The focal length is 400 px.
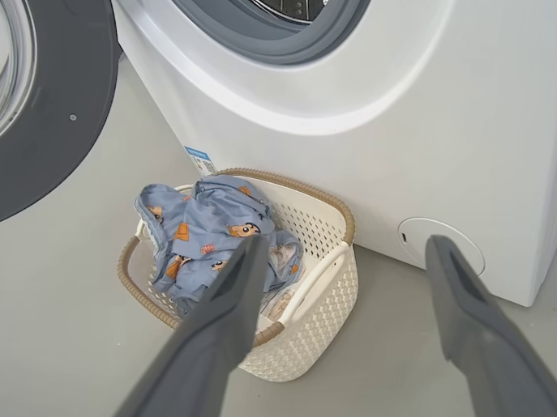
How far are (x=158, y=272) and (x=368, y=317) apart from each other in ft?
0.885

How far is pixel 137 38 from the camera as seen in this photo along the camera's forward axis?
0.528 meters

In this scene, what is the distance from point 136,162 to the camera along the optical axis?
38.55 inches

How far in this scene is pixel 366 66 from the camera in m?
0.339

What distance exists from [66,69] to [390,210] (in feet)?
1.311

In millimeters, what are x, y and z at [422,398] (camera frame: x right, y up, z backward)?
(148, -196, -405)

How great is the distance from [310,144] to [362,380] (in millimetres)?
269

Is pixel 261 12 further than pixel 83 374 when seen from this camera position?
No

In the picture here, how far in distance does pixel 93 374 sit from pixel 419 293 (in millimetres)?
445

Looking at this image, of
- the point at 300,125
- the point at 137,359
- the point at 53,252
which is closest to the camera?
the point at 300,125

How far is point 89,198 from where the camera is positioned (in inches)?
36.72

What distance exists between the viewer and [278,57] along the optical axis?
0.405 meters

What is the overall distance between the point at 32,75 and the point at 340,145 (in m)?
0.343

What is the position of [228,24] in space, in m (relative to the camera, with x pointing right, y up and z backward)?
(-0.055, 0.203, -0.436)

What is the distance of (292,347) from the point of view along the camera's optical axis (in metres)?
0.395

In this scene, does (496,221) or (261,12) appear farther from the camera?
(261,12)

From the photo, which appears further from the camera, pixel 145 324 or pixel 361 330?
pixel 145 324

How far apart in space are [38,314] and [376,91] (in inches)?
25.84

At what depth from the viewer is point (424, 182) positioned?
0.371 meters

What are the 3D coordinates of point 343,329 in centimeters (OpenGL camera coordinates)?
(8.1, -14.9, -49.5)

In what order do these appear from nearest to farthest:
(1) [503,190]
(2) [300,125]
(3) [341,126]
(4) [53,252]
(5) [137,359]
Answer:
(1) [503,190], (3) [341,126], (2) [300,125], (5) [137,359], (4) [53,252]

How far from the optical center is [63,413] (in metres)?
0.550

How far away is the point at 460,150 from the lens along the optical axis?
0.314 meters
